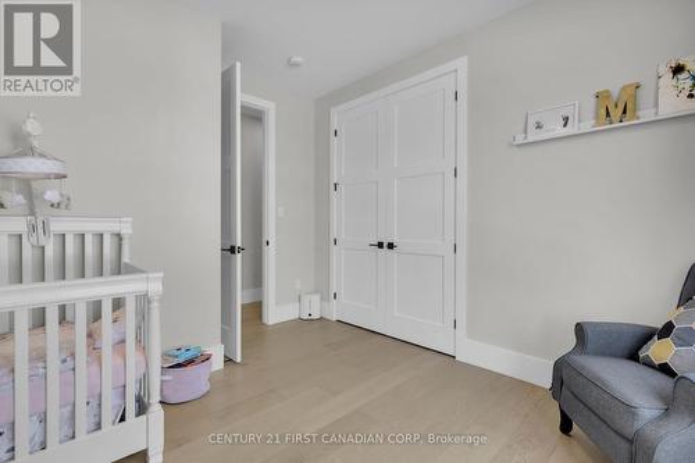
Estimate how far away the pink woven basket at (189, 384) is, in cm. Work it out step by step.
Edges: (161, 381), (210, 381)
Actual size ≈ 28.2 cm
Apparent size = 210 - 161 = 49 px
Focal length ≈ 330 px
Distance = focal length * actual size / apparent size = 330 * 28.2 / 49 = 189.9 cm
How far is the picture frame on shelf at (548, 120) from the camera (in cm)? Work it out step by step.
Edges: (525, 127), (578, 115)
Actual size ≈ 33.5 cm
Apparent size = sqrt((578 - 525)^2 + (127 - 115)^2) = 54 px
Distance = focal length * actual size / apparent size = 330 * 33.5 / 54 = 204.7 cm
